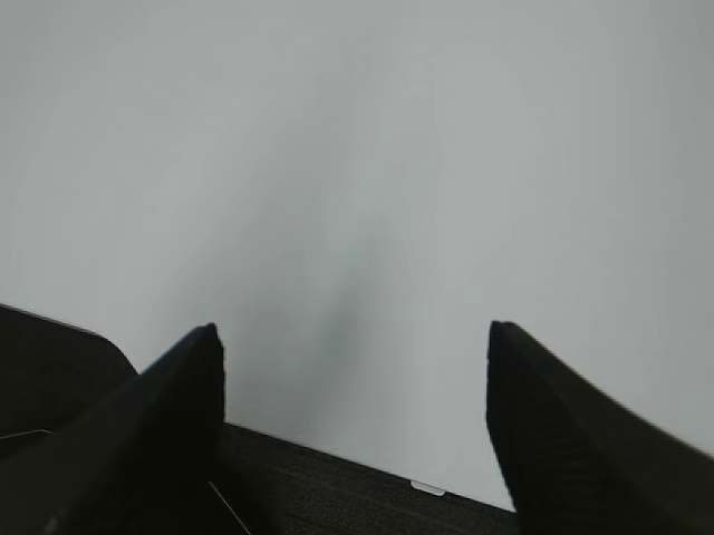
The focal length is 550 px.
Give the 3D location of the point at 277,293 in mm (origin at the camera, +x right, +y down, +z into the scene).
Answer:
(-50, 28, 330)

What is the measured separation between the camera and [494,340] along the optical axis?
0.113m

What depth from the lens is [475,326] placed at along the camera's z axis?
13.09 inches

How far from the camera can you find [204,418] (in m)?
0.105

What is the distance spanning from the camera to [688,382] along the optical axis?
33.1cm

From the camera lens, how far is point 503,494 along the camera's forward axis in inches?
11.84

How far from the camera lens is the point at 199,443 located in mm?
103

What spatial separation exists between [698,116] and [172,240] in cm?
37.8

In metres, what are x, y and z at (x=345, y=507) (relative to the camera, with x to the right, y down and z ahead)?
(-0.025, 0.456, 0.963)

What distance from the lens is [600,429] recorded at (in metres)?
0.078

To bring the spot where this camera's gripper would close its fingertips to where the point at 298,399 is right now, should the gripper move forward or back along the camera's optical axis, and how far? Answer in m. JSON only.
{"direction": "forward", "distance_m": 0.189}

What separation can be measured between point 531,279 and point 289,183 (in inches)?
6.55

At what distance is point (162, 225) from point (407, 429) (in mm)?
191

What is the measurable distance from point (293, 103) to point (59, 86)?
0.155 metres

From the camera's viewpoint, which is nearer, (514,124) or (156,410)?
(156,410)

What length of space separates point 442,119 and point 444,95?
2.1 centimetres

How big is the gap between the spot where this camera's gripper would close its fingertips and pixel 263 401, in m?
0.204

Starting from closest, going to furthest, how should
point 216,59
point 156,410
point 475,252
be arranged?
point 156,410 < point 475,252 < point 216,59

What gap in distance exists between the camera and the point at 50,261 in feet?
1.069

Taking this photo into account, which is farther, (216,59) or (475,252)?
(216,59)

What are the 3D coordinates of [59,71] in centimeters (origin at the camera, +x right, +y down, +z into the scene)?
(-20.2, -11.8, 37.2)

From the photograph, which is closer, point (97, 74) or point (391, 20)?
point (97, 74)

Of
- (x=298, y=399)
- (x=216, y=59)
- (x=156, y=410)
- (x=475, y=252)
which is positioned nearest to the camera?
(x=156, y=410)

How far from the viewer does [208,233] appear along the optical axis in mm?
340

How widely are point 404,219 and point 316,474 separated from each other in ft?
2.473

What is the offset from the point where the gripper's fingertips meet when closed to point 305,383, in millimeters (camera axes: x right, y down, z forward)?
(-30, 53, 192)

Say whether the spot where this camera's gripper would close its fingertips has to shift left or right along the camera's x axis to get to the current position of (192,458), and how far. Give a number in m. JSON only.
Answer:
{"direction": "left", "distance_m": 0.029}
